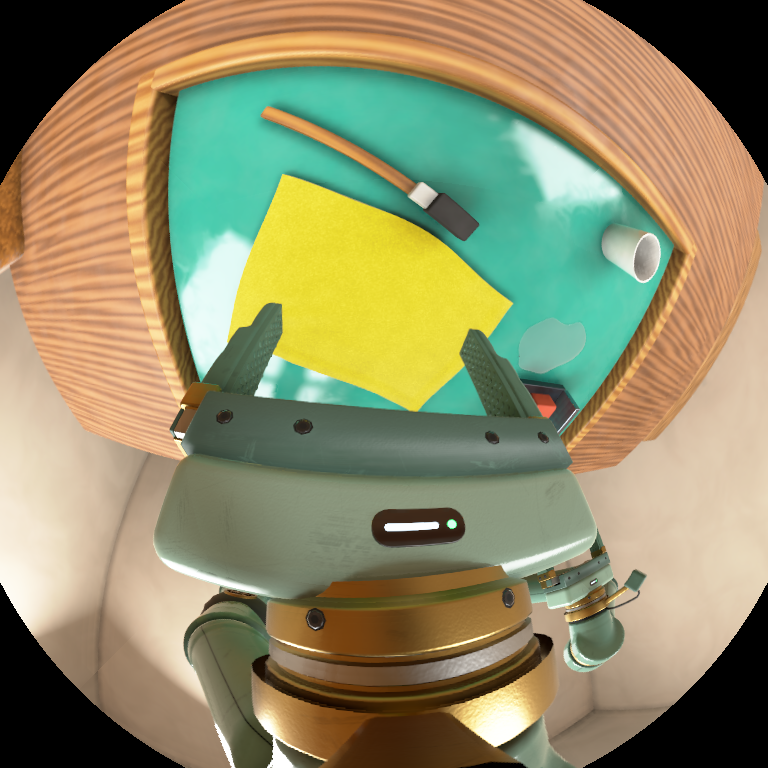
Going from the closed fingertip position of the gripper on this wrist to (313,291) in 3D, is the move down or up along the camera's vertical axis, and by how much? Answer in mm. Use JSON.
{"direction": "up", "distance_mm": 52}

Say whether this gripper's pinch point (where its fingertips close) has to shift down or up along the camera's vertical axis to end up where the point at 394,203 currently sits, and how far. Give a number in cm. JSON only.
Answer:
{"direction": "up", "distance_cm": 11.6}

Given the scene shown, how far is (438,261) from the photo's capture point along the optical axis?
211mm

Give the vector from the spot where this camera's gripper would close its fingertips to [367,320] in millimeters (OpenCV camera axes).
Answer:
(-12, -29, 99)

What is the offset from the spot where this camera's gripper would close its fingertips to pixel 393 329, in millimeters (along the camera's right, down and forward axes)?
(14, -22, 108)

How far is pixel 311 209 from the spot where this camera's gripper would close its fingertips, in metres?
0.125

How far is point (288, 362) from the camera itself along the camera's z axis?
0.280 meters

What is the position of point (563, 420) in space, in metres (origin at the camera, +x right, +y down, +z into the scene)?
(0.255, 0.052, 0.308)

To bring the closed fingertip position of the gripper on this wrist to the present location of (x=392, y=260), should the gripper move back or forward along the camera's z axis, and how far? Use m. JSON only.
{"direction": "forward", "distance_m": 0.060}

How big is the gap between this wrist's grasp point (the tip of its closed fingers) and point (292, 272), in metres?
0.119

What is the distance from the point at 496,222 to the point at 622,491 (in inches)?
74.74

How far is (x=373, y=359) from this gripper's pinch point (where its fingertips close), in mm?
131

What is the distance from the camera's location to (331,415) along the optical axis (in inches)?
2.51

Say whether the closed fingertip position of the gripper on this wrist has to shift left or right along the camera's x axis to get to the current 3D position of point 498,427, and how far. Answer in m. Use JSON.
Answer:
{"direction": "right", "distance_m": 0.038}

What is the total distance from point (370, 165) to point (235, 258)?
145 millimetres

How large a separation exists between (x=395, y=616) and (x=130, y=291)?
1.366 ft

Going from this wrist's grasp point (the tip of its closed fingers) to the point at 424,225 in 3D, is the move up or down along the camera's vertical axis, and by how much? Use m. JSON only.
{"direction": "up", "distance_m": 0.103}

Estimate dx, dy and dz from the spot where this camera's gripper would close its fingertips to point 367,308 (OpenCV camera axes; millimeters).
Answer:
(-12, -39, 91)

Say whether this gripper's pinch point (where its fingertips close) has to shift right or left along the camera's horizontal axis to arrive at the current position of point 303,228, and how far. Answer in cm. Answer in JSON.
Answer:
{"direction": "left", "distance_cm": 6.3}

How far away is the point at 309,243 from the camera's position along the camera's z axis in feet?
0.635
